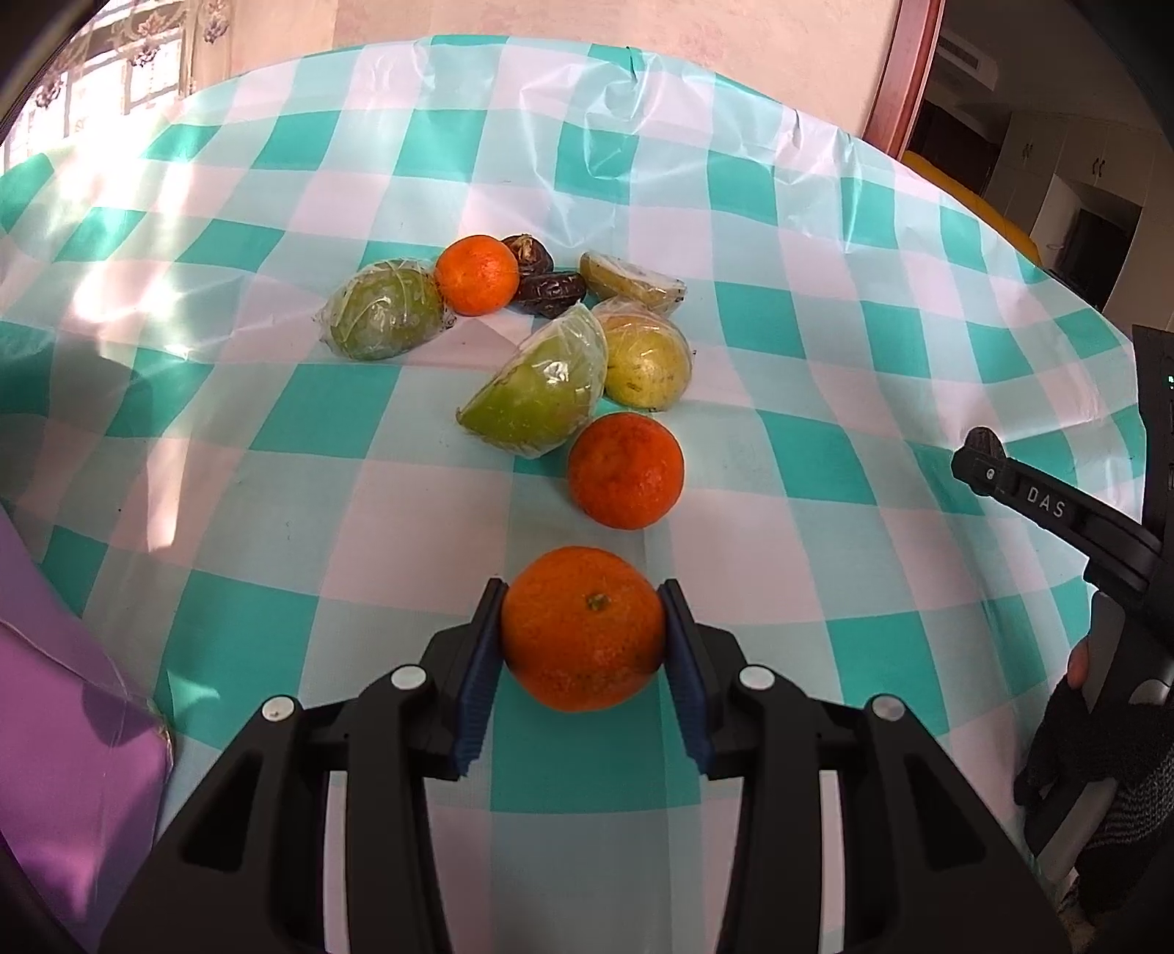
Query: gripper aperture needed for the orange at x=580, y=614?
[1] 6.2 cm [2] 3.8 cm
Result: [2] 3.8 cm
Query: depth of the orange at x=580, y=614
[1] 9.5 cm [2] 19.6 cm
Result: [1] 9.5 cm
